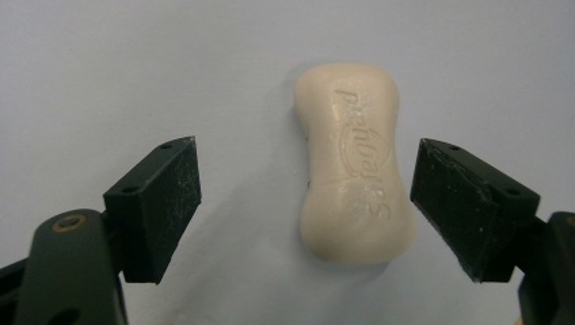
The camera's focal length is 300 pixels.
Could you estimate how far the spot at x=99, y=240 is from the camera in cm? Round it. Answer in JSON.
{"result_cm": 6}
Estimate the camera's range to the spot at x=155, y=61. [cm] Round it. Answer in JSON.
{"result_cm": 16}
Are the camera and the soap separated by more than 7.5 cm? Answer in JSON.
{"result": true}
